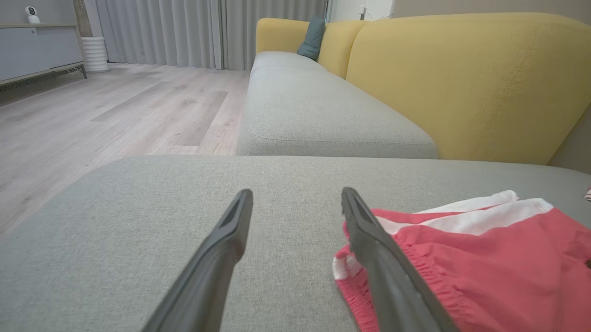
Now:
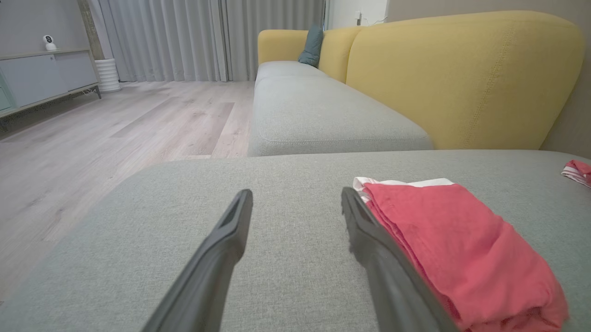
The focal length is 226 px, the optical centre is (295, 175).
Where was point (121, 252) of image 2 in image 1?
[50, 284]
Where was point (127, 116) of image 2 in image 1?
[112, 99]
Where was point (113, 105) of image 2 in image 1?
[98, 86]
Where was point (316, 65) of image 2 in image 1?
[316, 59]
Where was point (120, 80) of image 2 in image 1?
[109, 60]
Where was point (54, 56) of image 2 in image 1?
[36, 29]
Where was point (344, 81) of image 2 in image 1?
[344, 77]
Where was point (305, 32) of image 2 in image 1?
[306, 23]
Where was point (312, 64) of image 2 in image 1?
[312, 57]
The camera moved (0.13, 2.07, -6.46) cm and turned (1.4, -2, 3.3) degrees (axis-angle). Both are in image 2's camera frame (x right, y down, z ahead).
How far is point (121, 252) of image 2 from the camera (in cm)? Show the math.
Match in image 1: (50, 284)
Lens distortion: too large to triangulate
Estimated depth ~ 24.4 cm
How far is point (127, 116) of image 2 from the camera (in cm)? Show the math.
Match in image 1: (112, 99)
Lens distortion: small
With the camera's turn undone = (112, 99) rotated by (-1.4, 2, -3.3) degrees = (122, 117)
Parallax in x = 122 - 127 = -5 px, too small to triangulate
Estimated depth ~ 184.8 cm
